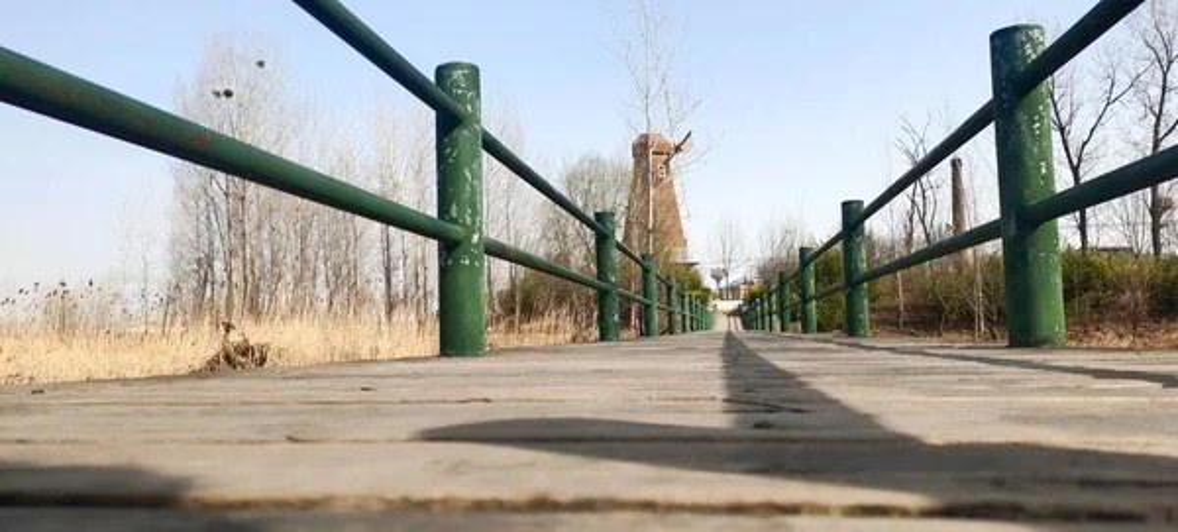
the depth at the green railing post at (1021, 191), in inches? 154.4
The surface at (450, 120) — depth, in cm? 407.7
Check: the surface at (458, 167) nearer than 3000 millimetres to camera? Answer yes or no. No
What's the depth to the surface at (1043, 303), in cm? 391.1
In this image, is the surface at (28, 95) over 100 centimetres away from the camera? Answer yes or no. Yes
